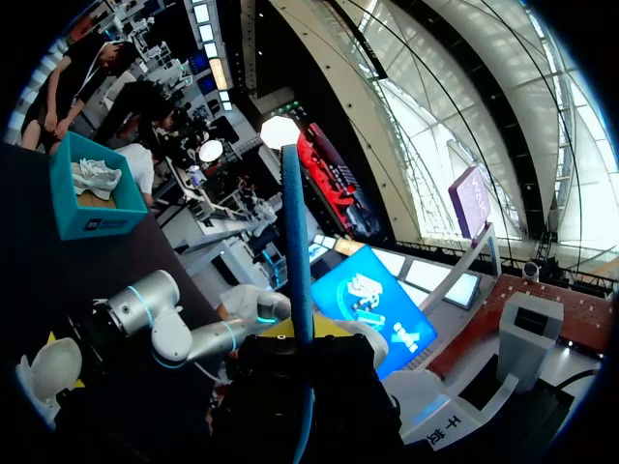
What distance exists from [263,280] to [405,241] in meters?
5.473

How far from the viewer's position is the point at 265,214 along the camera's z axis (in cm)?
318.9

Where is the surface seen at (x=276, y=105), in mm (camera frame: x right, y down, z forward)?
(-993, -4081, 5399)

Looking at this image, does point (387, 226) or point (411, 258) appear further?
point (387, 226)

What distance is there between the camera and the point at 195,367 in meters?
0.519

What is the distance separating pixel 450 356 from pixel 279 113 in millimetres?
6866

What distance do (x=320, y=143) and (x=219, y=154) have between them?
3204 mm

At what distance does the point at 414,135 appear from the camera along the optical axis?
4406 millimetres

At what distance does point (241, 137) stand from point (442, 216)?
20.586 feet

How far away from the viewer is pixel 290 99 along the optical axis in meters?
5.396

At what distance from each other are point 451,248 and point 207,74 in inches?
328.03

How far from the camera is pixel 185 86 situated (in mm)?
3842

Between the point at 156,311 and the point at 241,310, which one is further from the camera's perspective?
the point at 241,310

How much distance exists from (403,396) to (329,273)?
1.306 meters

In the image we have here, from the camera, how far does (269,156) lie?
5.843m

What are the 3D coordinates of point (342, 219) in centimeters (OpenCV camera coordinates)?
(111.3, -53.2, 646.1)

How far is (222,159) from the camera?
5.377 metres

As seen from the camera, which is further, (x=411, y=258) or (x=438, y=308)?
(x=411, y=258)

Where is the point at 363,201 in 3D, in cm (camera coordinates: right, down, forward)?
(176.3, -112.0, 631.8)

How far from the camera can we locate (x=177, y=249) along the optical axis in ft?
7.684

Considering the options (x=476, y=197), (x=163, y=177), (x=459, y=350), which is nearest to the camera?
(x=459, y=350)

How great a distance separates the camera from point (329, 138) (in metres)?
5.891

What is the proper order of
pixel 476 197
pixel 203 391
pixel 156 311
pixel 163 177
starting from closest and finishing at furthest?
pixel 156 311
pixel 203 391
pixel 476 197
pixel 163 177
